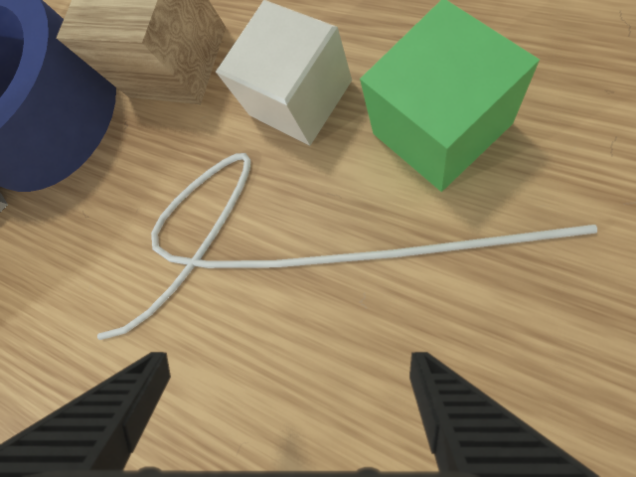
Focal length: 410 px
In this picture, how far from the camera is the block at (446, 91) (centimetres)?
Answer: 14.7 centimeters
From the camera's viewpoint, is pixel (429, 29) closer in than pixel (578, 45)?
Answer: Yep
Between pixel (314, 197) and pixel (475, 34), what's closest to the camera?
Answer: Pixel (475, 34)
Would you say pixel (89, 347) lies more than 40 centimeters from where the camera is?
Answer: Nope
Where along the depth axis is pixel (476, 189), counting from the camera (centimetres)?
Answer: 18.1 centimeters
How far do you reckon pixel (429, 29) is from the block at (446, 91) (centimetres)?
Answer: 2.8 centimeters
